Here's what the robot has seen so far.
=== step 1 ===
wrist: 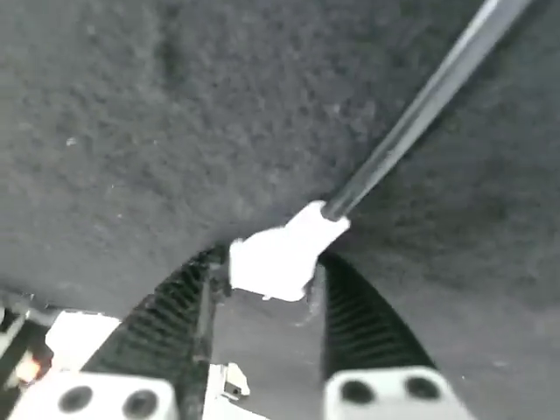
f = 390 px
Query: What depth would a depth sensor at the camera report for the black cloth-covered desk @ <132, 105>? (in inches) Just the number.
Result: 3.5
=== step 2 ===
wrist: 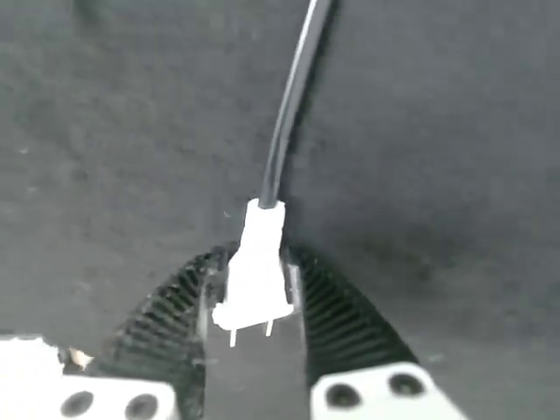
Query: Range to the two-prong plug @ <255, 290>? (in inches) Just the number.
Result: 4.8
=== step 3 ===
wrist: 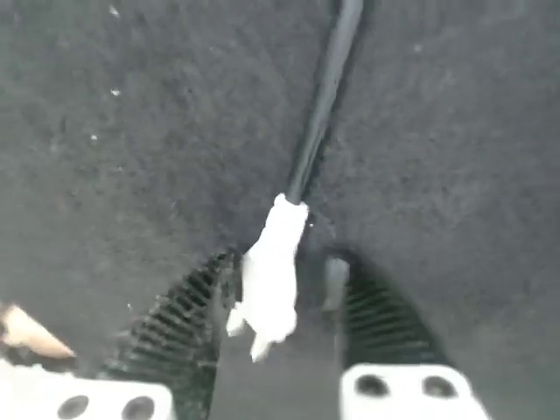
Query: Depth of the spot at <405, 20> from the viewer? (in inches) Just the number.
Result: 3.2
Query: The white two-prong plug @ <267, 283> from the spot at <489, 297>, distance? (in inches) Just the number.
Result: 2.6
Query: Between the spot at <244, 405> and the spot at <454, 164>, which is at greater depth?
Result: spot at <244, 405>
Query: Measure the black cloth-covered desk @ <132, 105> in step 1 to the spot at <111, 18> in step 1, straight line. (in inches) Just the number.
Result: 0.8
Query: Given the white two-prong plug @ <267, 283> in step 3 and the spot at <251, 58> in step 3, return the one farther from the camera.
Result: white two-prong plug @ <267, 283> in step 3
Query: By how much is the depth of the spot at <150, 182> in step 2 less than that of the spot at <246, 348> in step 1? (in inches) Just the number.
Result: 3.7
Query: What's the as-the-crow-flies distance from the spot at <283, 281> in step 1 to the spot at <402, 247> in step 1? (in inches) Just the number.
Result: 1.4
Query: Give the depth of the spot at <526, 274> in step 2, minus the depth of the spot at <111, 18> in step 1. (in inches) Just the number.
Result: 1.4
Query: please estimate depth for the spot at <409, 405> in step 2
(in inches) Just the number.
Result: 2.9
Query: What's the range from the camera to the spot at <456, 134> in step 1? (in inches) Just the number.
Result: 2.9
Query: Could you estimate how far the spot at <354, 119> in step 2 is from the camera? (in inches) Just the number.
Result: 3.6
